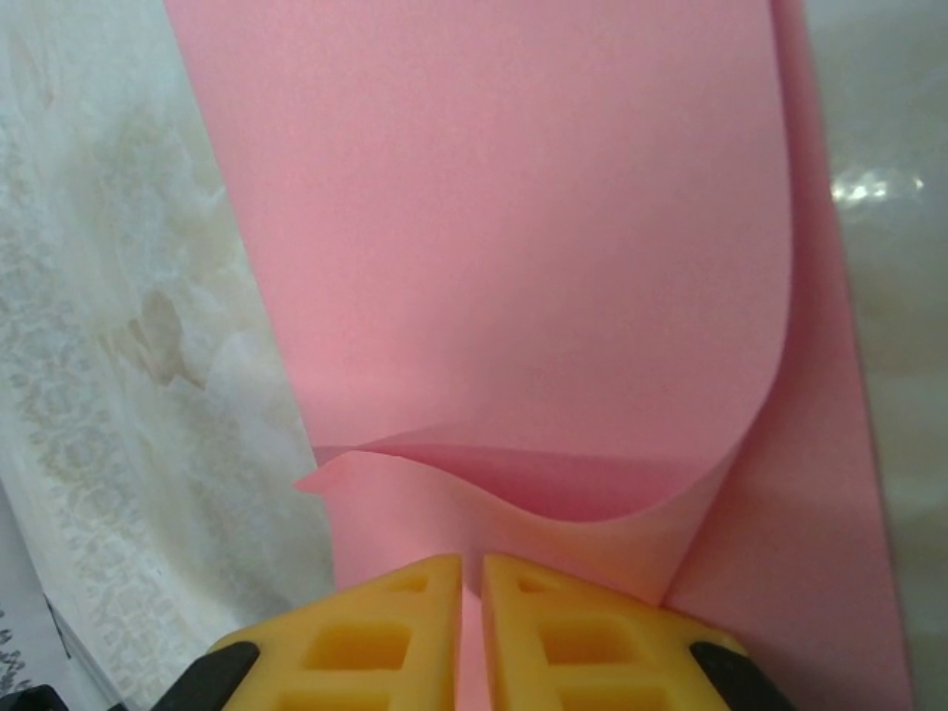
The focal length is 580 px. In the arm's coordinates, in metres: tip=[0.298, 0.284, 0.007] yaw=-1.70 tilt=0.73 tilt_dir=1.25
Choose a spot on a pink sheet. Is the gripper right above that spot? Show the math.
Pink sheet: at (528, 218)
Going straight down, the gripper lands at: (482, 578)
Gap right in the image ≈ 0.009 m
Gap up in the image ≈ 0.058 m
Image right, in the arm's axes = (cos(yaw), sin(yaw)) = (cos(-1.70), sin(-1.70)) = (-0.129, -0.992)
Image up, in the arm's axes = (-sin(yaw), cos(yaw)) = (0.992, -0.129)
Move = gap right * image right + gap up * image up = 0.009 * (-0.129, -0.992) + 0.058 * (0.992, -0.129) = (0.056, -0.016) m
New position = tip + move = (0.298, 0.284) + (0.056, -0.016) = (0.354, 0.268) m
Length of the move = sqrt(0.056^2 + (-0.016)^2) = 0.058 m
Lined up (within 0.02 m)? 0.058 >= 0.02, so no
